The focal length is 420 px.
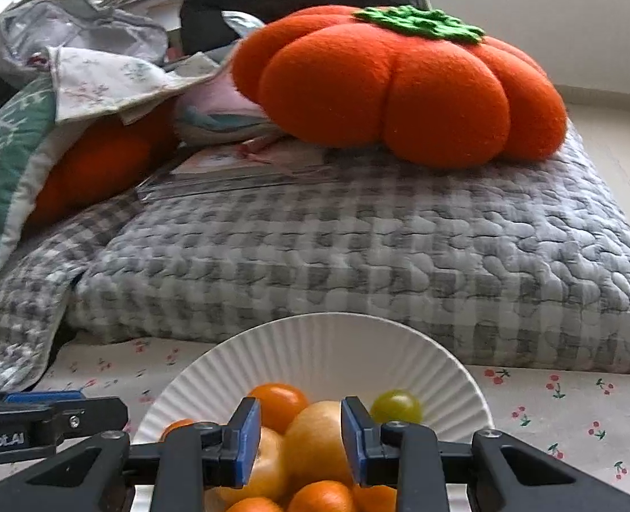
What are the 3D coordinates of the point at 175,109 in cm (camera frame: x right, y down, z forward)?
(-19.6, -21.3, 55.7)

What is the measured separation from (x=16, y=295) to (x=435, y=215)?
0.437m

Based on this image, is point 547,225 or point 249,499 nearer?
point 249,499

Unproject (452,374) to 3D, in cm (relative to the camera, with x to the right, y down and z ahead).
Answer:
(7.8, 6.5, 22.2)

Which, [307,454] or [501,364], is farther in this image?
[501,364]

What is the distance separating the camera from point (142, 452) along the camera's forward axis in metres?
0.081

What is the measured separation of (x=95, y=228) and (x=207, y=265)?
9.38 inches

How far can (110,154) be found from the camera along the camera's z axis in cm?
52.3

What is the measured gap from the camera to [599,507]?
0.050 metres

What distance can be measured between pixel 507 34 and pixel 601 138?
718mm

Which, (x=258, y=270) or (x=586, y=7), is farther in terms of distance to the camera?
(x=586, y=7)

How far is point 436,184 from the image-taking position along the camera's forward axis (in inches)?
13.92

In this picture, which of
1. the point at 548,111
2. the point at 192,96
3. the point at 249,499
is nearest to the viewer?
the point at 249,499

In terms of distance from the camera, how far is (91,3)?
835mm

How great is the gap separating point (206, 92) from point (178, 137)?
0.092 m

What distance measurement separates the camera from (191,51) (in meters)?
0.925

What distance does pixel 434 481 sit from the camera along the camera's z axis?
0.220ft

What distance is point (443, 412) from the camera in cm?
21.2

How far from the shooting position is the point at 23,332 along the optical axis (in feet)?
1.191

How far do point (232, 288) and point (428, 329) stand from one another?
154 mm

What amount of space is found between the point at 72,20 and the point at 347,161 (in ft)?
2.956

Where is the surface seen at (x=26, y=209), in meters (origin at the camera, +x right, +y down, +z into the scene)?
(-0.365, -0.070, 0.446)

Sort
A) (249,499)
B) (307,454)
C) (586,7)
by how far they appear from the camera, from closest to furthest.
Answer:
(249,499)
(307,454)
(586,7)
